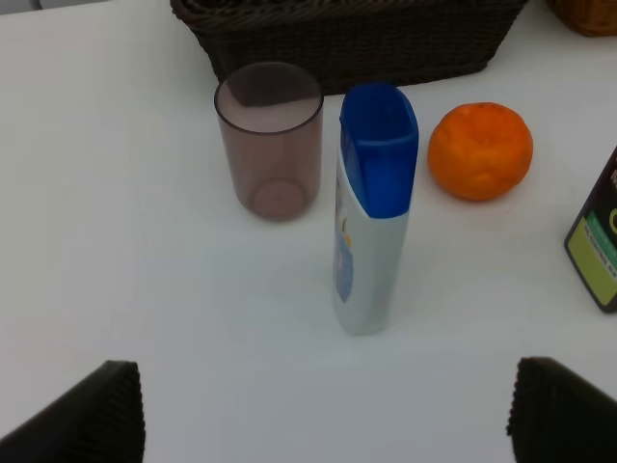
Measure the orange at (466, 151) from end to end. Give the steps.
Actual span ≈ 7.2 cm
Edge pixels: (428, 151), (532, 151)
Span in the image = 532 - 428 = 104 px
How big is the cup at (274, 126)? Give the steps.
Actual span ≈ 11.0 cm
Edge pixels: (260, 63), (295, 215)
Span in the image = sqrt((295 - 260)^2 + (215 - 63)^2) = 156 px
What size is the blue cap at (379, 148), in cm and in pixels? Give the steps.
Actual span ≈ 6.3 cm
Edge pixels: (379, 83), (379, 218)
Span in the image = 218 - 83 = 135 px
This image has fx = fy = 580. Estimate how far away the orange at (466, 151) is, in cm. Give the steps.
Depth = focal length * actual span / span in the image = 580 * 7.2 / 104 = 40.2 cm
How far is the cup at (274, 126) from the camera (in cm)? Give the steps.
Depth = focal length * actual span / span in the image = 580 * 11.0 / 156 = 40.9 cm
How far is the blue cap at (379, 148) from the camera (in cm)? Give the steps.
Depth = focal length * actual span / span in the image = 580 * 6.3 / 135 = 27.1 cm
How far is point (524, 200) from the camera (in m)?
0.450
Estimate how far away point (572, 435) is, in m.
0.098
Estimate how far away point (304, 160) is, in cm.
38.9
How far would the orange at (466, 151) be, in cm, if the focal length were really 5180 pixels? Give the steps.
Depth = focal length * actual span / span in the image = 5180 * 7.2 / 104 = 358.6 cm
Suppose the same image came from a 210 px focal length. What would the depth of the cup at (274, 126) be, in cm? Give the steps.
Depth = focal length * actual span / span in the image = 210 * 11.0 / 156 = 14.8 cm
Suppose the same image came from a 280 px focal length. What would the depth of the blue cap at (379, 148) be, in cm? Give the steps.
Depth = focal length * actual span / span in the image = 280 * 6.3 / 135 = 13.1 cm
